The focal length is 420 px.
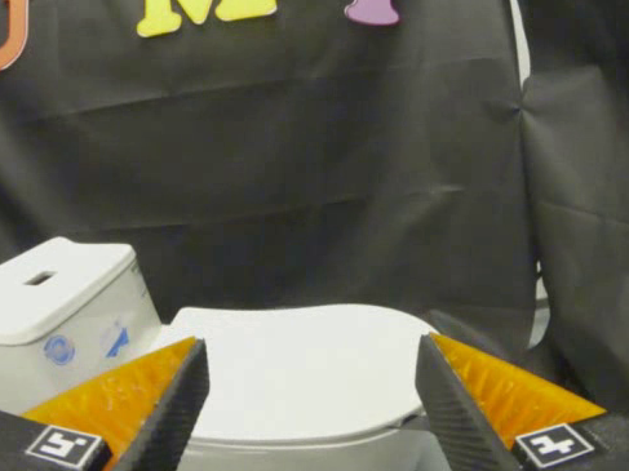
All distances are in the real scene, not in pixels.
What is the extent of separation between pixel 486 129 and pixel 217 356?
2.992ft

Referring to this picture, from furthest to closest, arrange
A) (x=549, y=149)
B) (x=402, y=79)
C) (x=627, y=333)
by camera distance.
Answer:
(x=402, y=79) > (x=549, y=149) > (x=627, y=333)

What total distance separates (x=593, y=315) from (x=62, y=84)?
5.389 feet

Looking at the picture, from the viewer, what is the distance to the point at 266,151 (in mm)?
1168

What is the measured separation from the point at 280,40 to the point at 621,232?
101.9 cm

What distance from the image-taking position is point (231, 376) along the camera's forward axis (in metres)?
0.558

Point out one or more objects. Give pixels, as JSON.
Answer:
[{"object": "white toilet", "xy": [308, 470]}]

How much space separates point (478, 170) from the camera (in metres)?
1.086

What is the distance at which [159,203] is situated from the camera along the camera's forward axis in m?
1.224

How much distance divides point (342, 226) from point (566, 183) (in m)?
0.665

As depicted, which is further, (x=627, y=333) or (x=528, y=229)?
(x=528, y=229)

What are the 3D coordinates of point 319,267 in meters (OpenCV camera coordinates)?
(0.016, 0.117, 1.310)

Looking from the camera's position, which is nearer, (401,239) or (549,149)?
(549,149)

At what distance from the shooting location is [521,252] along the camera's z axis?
1086 millimetres

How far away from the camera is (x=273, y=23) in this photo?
1017mm

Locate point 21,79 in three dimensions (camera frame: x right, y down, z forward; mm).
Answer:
(-1012, -563, 1056)

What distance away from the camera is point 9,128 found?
1118mm

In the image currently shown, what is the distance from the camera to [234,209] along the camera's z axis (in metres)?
1.232
